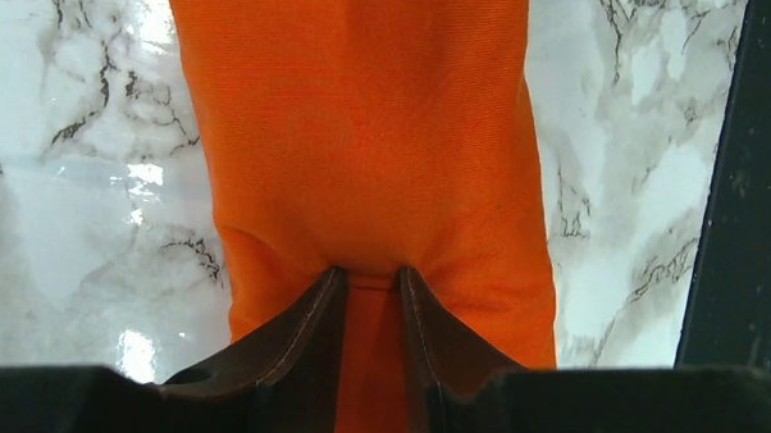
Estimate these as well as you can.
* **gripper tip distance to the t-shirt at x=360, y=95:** 5.8 centimeters
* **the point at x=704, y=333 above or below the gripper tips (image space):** below
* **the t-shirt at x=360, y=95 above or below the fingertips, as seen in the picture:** above
